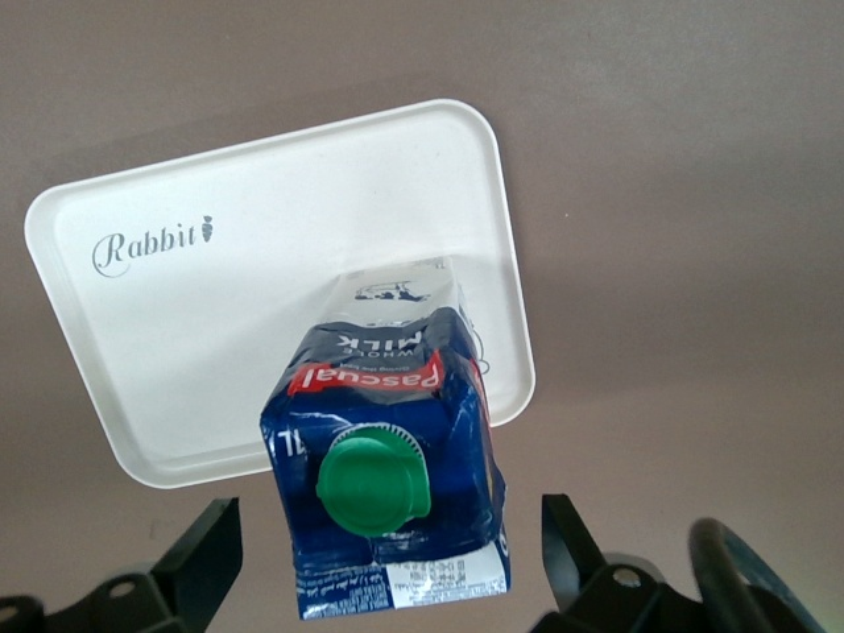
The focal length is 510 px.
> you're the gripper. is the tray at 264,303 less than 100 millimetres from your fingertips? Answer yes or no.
no
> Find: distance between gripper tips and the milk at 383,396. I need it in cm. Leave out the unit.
3.6
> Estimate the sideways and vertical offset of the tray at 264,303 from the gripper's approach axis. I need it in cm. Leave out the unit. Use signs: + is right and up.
-9.4, 4.9
